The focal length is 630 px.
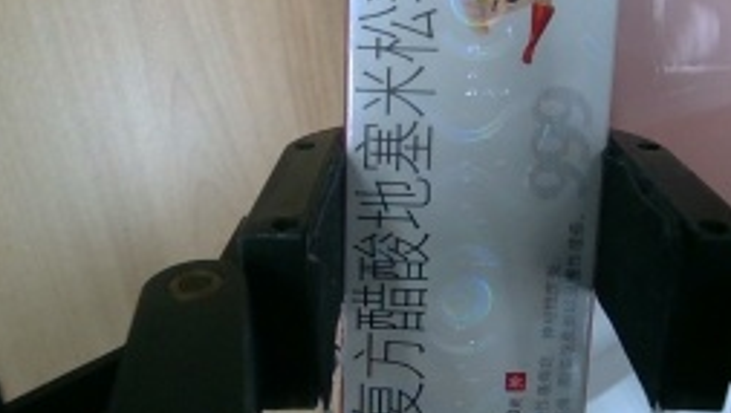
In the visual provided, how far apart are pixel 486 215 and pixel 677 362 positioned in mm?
33

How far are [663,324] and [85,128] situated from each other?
0.254 metres

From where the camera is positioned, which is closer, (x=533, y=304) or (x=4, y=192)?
(x=533, y=304)

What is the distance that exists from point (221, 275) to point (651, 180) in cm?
5.5

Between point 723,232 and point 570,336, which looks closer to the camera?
point 723,232

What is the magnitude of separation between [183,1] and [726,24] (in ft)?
0.773

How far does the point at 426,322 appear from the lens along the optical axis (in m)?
0.098

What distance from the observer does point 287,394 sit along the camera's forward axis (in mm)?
80

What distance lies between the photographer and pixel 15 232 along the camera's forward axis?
0.921 ft

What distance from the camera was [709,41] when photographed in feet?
0.866

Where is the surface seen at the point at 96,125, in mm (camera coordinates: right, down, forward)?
(-113, -35, 271)

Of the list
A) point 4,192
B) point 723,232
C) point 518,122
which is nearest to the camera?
point 723,232

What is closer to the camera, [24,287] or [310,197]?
[310,197]

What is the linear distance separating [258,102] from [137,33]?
0.186 ft

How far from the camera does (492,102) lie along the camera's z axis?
9.1 centimetres

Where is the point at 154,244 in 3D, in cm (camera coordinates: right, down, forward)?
(-9.2, 1.6, 28.5)

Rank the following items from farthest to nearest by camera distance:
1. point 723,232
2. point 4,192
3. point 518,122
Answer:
point 4,192
point 518,122
point 723,232

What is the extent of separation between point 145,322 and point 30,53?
23.9cm

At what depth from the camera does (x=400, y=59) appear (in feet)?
0.297

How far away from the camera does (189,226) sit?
0.284 metres

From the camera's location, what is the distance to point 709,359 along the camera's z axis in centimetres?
7.4

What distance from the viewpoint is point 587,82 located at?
8.9cm

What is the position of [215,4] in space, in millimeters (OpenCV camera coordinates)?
(-62, -85, 260)
